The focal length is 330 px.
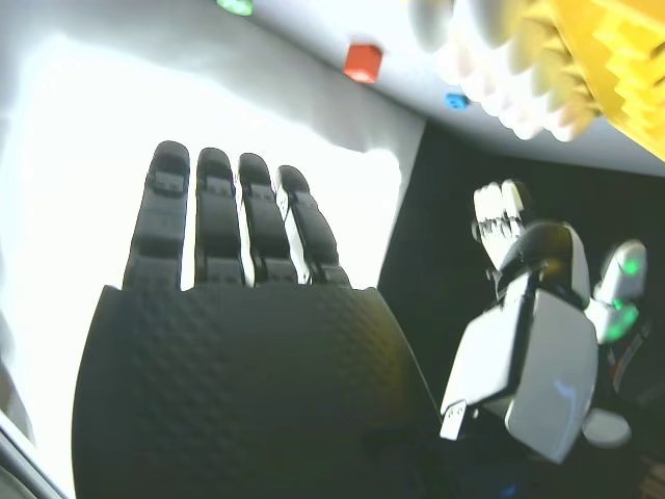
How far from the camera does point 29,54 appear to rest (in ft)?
1.00

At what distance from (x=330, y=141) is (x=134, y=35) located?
308mm

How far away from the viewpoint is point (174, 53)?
0.38 m

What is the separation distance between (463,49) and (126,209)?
0.40 m

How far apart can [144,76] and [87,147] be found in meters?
0.10

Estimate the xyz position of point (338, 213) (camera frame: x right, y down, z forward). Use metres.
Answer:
(0.008, -0.102, 0.627)

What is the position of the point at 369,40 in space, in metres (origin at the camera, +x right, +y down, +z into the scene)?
(0.044, -0.283, 0.402)

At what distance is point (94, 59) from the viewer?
13.40 inches

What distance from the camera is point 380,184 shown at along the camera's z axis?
67.7 cm

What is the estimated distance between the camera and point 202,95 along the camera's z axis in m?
0.42

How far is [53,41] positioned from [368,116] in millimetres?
453

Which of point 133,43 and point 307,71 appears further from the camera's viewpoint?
point 307,71

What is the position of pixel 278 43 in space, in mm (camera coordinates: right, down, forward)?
(-78, -317, 456)

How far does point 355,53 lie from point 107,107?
306 mm

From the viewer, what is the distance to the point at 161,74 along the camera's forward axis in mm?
383

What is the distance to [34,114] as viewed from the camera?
1.060 feet

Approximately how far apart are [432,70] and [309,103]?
18.9 centimetres

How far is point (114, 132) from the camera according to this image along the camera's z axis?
37.2cm

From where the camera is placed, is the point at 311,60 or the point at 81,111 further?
the point at 311,60

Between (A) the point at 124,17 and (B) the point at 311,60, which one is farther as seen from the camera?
(B) the point at 311,60

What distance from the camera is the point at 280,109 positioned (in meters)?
0.49
